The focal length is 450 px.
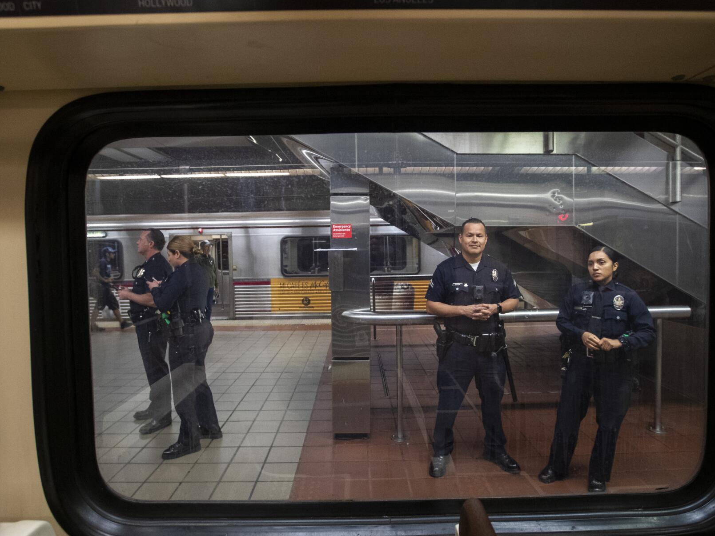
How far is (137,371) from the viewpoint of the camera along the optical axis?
6.81 feet

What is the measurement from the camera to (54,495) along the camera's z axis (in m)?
1.48

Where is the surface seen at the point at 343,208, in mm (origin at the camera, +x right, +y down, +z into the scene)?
(-96, -414, 3074)

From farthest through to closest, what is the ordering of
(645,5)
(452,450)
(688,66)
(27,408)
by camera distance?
1. (452,450)
2. (27,408)
3. (688,66)
4. (645,5)

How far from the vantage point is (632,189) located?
2177 millimetres

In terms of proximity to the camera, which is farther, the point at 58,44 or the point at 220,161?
the point at 220,161

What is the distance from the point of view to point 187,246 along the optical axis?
251 centimetres

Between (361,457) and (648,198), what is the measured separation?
1833 mm

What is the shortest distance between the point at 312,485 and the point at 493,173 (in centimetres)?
187

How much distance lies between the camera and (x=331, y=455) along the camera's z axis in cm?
235

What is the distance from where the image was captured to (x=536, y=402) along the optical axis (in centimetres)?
209

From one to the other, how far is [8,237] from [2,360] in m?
0.40

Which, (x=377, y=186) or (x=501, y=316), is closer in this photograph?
(x=501, y=316)

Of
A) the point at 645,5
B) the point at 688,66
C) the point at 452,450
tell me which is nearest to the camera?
the point at 645,5

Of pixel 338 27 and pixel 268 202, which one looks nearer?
pixel 338 27

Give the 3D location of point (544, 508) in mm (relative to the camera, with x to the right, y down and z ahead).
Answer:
(670, 860, 1595)

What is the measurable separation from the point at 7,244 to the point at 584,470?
236cm

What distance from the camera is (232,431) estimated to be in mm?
2206

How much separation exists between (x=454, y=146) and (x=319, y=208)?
7.92 feet

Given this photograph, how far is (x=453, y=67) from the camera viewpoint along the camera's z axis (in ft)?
4.12

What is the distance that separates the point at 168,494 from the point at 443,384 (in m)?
1.27

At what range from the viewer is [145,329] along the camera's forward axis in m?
2.15

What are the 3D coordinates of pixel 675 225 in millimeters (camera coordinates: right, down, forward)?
(1312, -176, 1833)
